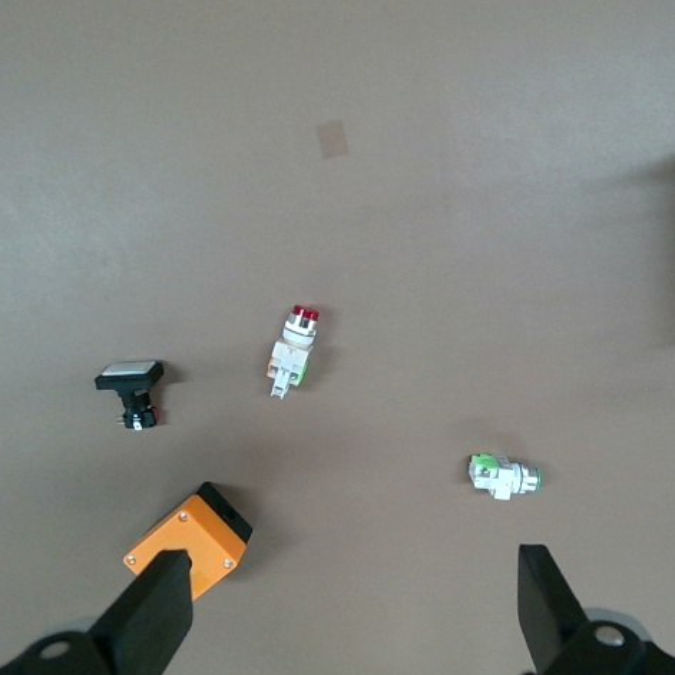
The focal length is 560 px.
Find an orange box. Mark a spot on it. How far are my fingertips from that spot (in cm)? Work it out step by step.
Where the fingertips would meet: pixel (358, 560), depth ≈ 16.4 cm
Orange box: pixel (205, 526), depth ≈ 48.8 cm
Ahead = object depth - fingertip depth = 48.8 - 16.4 = 32.4 cm
Right of the fingertips ≈ -15.5 cm
Down from the fingertips ≈ 9.4 cm
Distance = √(ahead² + right² + down²) = √(32.4² + (-15.5)² + 9.4²) = 37.1 cm
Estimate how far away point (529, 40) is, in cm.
47.2
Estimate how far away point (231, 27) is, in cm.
46.8
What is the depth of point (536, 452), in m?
0.541
